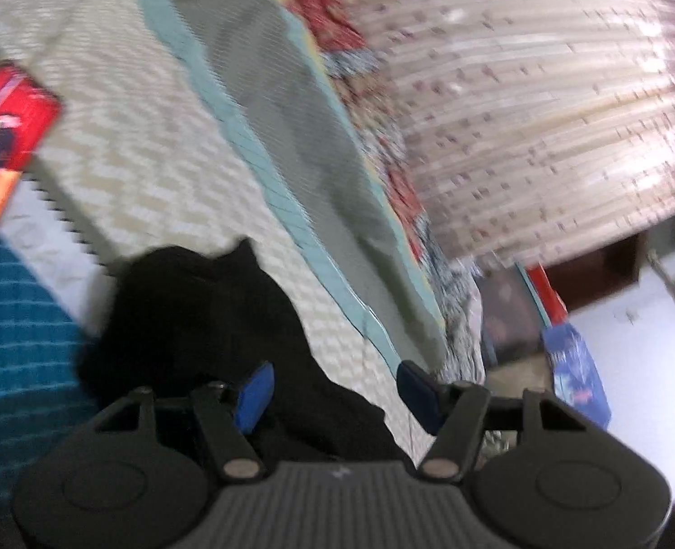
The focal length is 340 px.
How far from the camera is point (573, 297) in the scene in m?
1.924

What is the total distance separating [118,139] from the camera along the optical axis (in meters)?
0.210

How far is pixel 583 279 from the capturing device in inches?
72.50

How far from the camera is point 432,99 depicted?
1.211 meters

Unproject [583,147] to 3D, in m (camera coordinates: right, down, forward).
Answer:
(1.201, -0.646, 1.244)

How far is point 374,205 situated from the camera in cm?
73.1

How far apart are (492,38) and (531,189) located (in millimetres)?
765

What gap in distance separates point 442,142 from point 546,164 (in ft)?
1.793

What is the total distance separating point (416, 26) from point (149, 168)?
123.5cm

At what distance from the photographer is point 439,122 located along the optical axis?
128.2 cm

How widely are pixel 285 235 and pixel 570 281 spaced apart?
2.144 meters

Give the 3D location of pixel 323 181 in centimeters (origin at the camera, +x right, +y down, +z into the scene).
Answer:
(-2.8, -18.6, 66.2)

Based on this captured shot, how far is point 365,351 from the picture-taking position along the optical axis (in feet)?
1.961

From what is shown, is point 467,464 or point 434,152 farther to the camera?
point 434,152

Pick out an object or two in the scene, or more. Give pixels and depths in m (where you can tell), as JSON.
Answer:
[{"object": "black pants", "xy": [197, 332]}, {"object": "curtain", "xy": [536, 115], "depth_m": 1.196}, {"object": "lit phone", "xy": [3, 147]}]

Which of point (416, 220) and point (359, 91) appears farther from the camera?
point (416, 220)

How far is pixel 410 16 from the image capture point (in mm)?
974

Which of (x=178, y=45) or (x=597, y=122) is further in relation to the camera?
(x=597, y=122)
